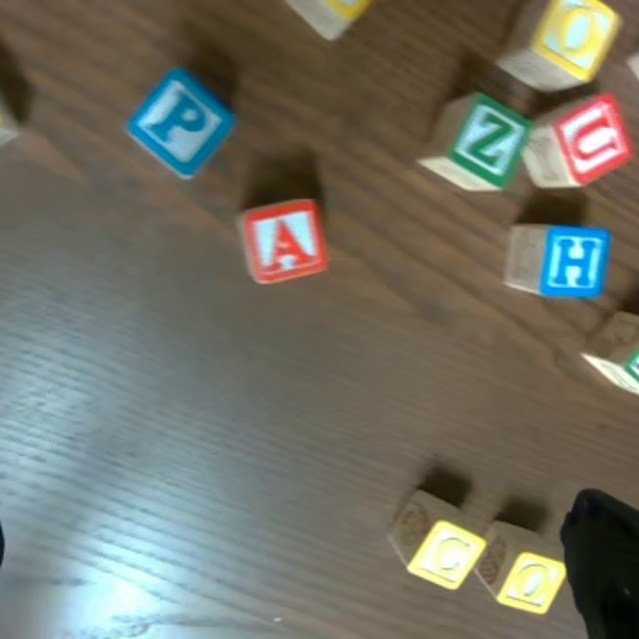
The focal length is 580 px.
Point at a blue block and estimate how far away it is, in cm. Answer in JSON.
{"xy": [575, 265], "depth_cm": 25.4}
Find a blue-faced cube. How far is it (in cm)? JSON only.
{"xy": [180, 125], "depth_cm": 21.7}
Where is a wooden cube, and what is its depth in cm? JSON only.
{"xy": [441, 549], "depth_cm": 27.4}
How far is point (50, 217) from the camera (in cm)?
24.5
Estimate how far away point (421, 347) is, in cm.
28.4
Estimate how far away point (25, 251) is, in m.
0.25
